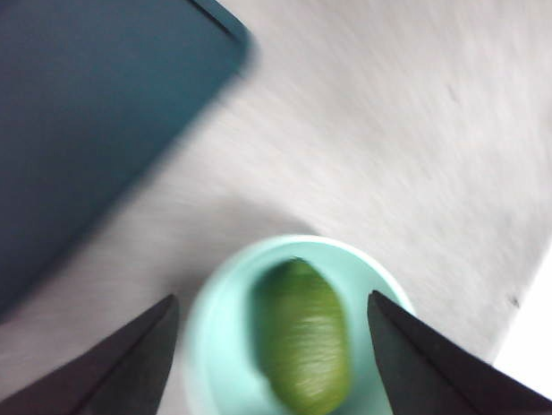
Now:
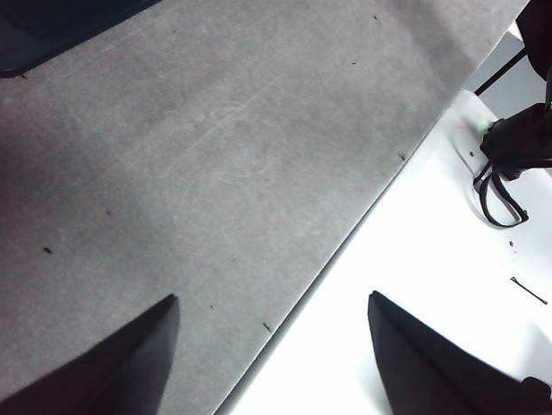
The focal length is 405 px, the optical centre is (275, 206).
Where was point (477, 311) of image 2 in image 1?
out of view
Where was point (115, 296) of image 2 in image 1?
out of view
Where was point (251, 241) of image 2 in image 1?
out of view
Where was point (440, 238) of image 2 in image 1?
out of view
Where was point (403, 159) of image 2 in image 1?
[514, 305]
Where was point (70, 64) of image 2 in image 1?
[64, 286]
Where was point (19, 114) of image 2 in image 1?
[11, 370]
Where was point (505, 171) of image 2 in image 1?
out of view
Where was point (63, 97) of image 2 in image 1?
[59, 333]
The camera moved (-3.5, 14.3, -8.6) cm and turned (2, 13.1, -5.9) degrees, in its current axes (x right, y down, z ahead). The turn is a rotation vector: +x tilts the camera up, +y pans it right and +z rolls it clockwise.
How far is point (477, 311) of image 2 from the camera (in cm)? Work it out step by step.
In image 1: out of view, so can't triangulate
Depth ≈ 39.9 cm
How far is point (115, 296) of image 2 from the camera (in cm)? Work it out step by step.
In image 1: out of view, so can't triangulate
Depth ≈ 26.9 cm
